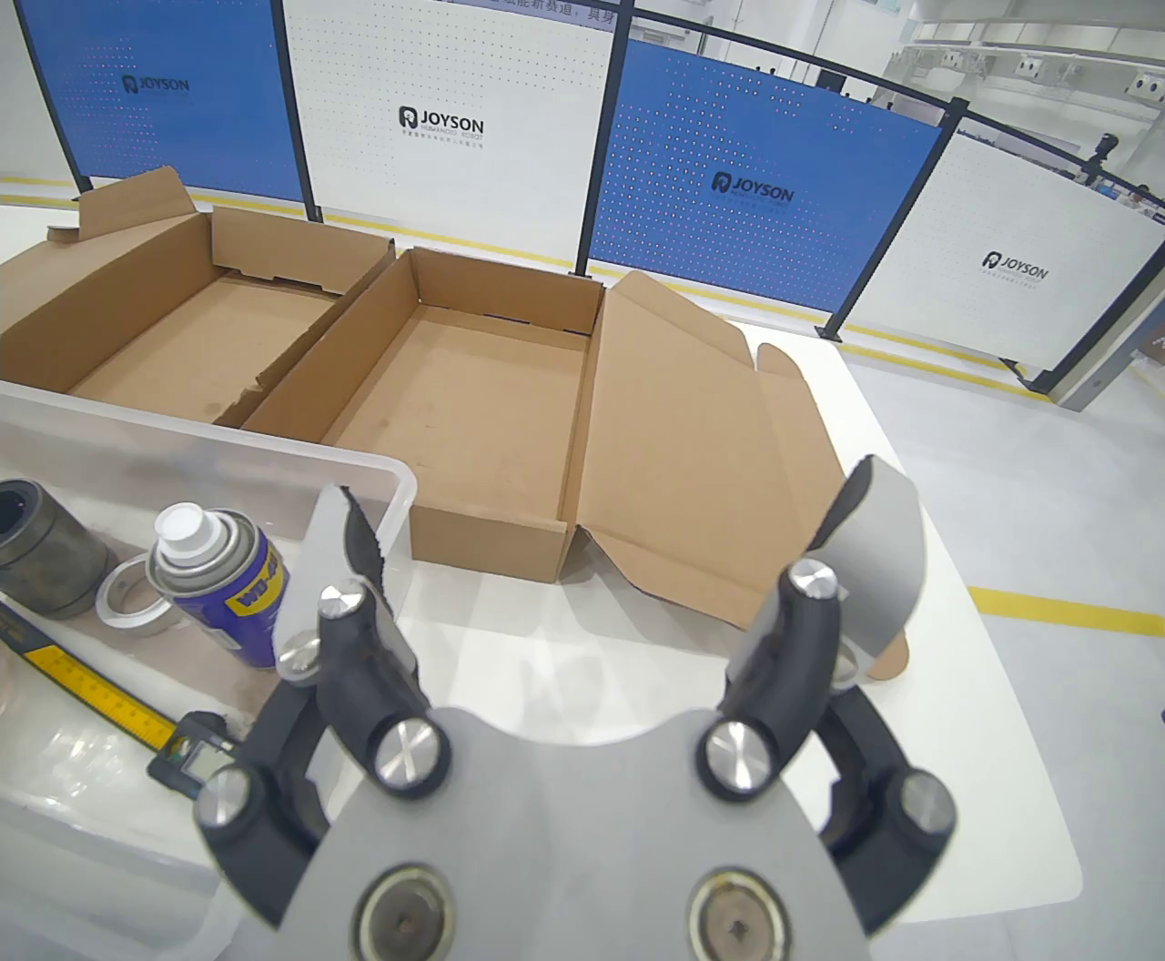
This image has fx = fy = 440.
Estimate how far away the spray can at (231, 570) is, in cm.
17.8
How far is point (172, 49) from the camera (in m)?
1.77
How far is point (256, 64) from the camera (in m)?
1.82
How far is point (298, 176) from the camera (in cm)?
216.9
